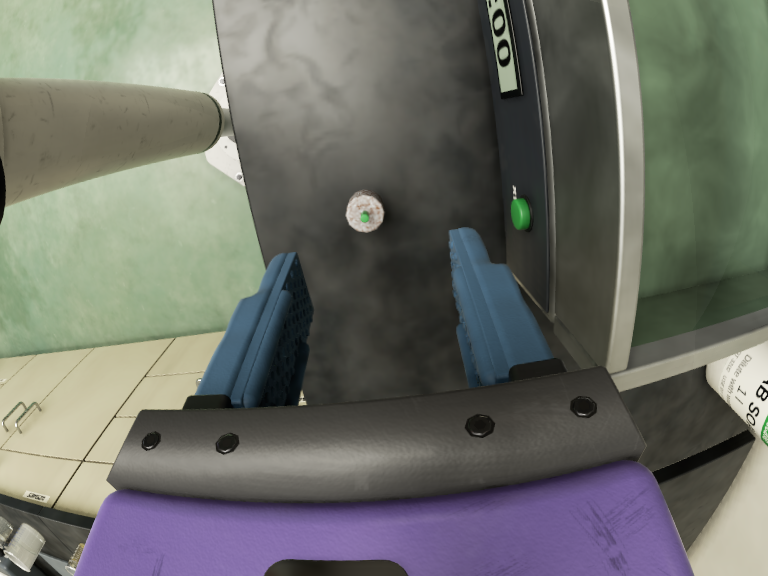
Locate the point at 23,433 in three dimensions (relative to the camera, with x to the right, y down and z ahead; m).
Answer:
(-1.023, 0.413, 0.746)

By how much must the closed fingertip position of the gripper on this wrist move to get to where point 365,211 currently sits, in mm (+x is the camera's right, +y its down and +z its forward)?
(-9, -42, 94)

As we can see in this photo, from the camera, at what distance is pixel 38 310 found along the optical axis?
1.27m

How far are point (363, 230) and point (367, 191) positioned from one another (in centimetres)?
2.9

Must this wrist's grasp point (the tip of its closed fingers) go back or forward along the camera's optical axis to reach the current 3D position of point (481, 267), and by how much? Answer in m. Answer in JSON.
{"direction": "back", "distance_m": 0.037}

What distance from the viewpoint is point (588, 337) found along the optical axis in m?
0.16

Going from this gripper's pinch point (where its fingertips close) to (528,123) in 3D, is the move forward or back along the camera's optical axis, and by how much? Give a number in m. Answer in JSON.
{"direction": "forward", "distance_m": 0.029}

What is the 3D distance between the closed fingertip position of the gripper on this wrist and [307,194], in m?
0.14

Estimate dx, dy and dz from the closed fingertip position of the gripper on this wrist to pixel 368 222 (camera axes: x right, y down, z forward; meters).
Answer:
(-0.007, -0.036, 0.100)

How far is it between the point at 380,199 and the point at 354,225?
2.6 centimetres

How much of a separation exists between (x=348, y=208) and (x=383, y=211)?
0.02m

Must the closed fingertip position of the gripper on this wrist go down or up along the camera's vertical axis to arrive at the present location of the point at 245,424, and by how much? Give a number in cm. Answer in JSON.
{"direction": "down", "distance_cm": 3.1}

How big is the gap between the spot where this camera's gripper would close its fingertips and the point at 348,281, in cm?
14.8

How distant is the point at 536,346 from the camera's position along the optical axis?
0.09m

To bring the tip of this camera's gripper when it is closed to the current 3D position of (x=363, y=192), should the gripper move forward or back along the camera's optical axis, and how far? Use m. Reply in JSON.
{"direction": "forward", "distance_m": 0.104}

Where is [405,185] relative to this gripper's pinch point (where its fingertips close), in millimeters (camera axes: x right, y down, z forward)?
(18, -66, 119)

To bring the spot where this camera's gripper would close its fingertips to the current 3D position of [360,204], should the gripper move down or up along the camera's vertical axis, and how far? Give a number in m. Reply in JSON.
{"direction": "up", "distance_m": 0.047}

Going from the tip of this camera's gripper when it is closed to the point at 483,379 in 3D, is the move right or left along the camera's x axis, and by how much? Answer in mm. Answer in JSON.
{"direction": "right", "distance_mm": 24}

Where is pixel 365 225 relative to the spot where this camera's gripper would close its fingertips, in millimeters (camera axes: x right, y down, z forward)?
(-9, -34, 101)

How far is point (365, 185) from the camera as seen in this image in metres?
0.27
